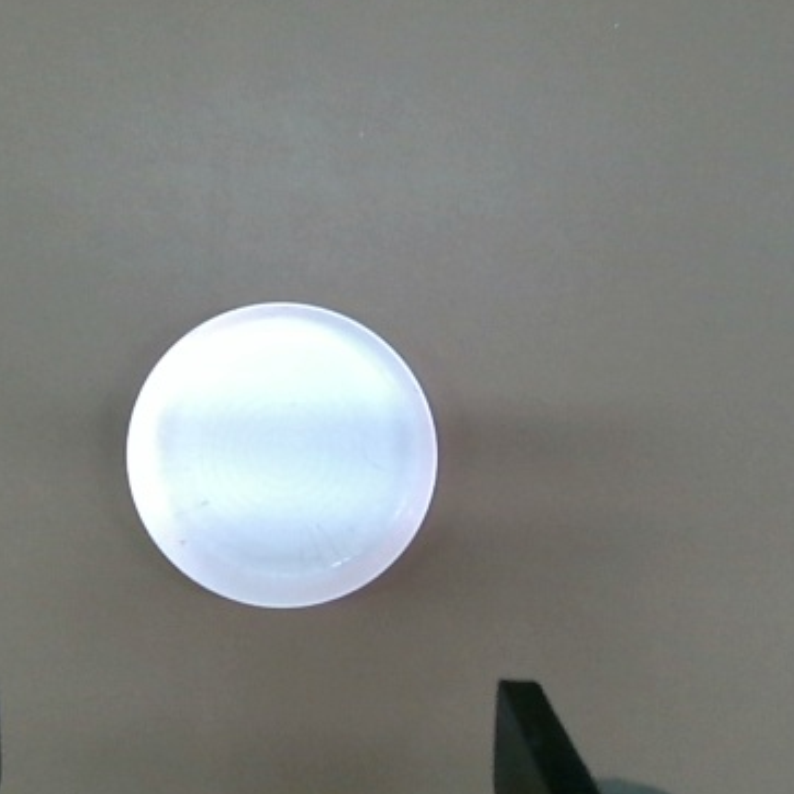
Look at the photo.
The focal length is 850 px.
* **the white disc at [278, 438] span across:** 18.5 cm
